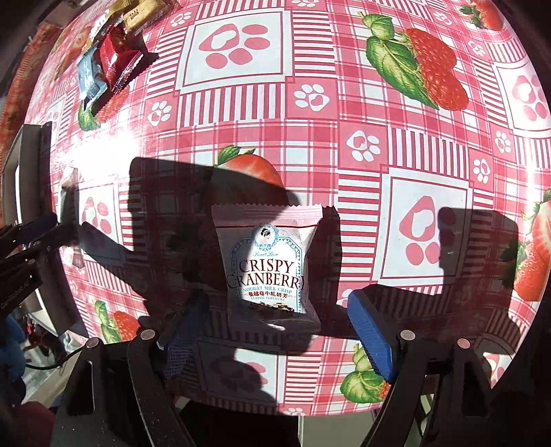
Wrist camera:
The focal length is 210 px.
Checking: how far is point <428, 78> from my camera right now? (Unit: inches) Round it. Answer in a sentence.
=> Seen from the camera, point <428, 78> lies at a depth of 4 in.
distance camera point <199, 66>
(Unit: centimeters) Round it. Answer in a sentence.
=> Point <199, 66> is at a depth of 12 cm.
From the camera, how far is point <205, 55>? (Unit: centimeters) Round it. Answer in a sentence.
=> The range from the camera to point <205, 55> is 12 cm.
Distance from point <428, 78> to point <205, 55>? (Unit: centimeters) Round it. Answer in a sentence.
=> A straight line from point <205, 55> to point <428, 78> would be 18 cm long.
